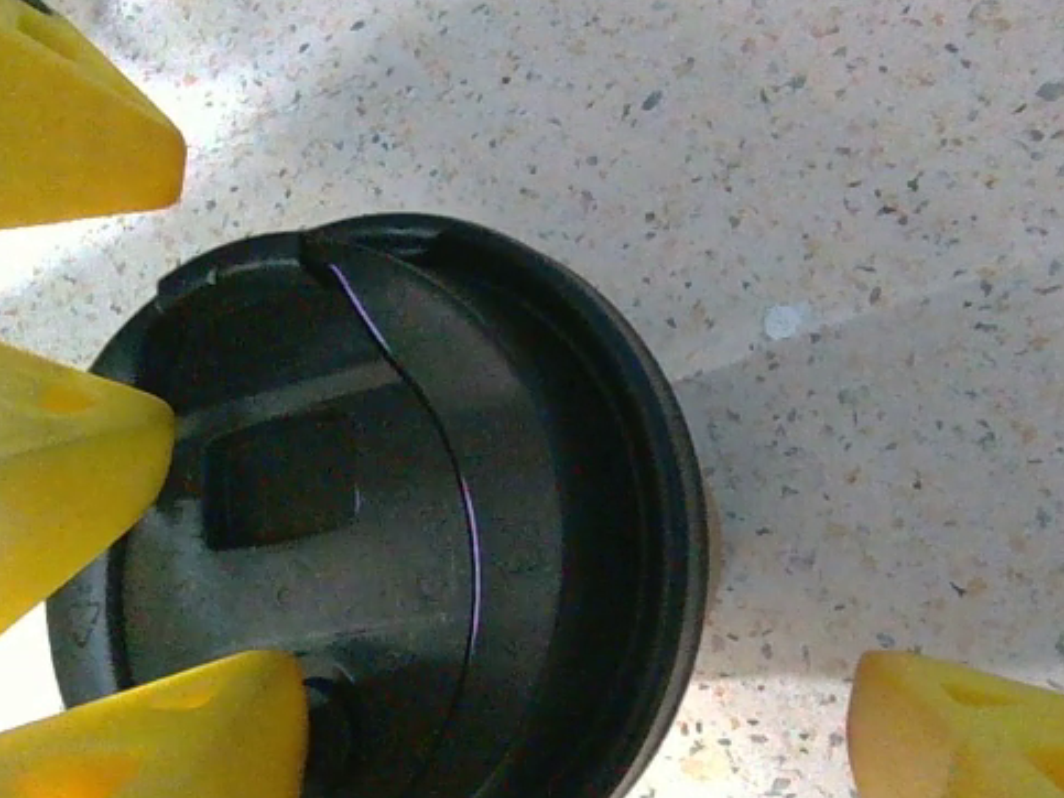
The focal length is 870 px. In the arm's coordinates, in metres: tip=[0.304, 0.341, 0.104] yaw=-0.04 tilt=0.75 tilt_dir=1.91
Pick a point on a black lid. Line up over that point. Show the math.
Black lid: at (432, 490)
Going straight down, the gripper lands at: (577, 697)
Offset right in the image: about -0.013 m
Offset up in the image: about 0.023 m
Image right, in the arm's axes = (cos(yaw), sin(yaw)) = (cos(-0.04), sin(-0.04)) = (0.999, -0.040)
Image up, in the arm's axes = (-sin(yaw), cos(yaw)) = (0.040, 0.999)
Move = offset right * image right + offset up * image up = -0.013 * (0.999, -0.040) + 0.023 * (0.040, 0.999) = (-0.012, 0.023) m
Goal = tip + move = (0.304, 0.341) + (-0.012, 0.023) = (0.292, 0.364) m
Distance to move = sqrt((-0.012)^2 + 0.023^2) = 0.026 m
Lined up before moving (within 0.02 m)? 0.026 >= 0.02, so no
